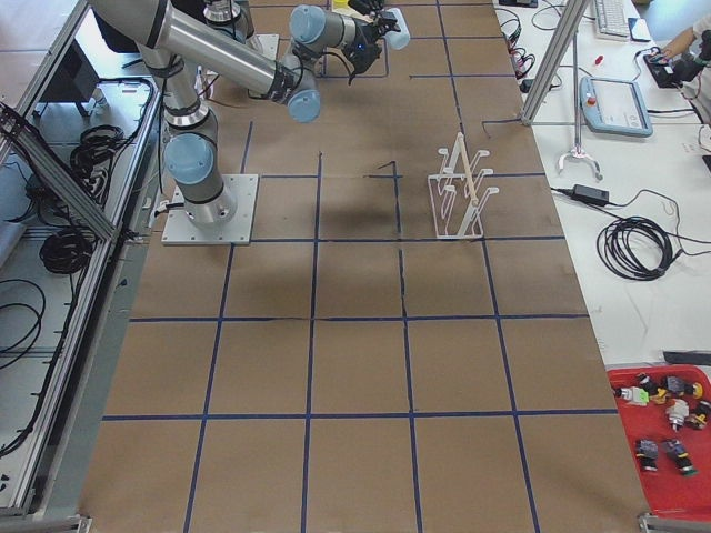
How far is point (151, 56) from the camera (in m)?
0.910
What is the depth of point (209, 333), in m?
1.044
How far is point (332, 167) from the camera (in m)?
1.316
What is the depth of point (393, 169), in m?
1.308
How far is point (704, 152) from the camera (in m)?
1.423
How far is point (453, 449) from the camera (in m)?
0.908
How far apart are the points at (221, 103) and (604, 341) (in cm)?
142.1
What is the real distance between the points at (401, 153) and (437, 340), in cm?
63.8
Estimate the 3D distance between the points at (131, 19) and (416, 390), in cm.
94.0
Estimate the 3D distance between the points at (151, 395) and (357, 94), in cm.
116.6
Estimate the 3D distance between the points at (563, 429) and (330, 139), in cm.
106.5
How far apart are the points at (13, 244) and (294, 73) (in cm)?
183.1
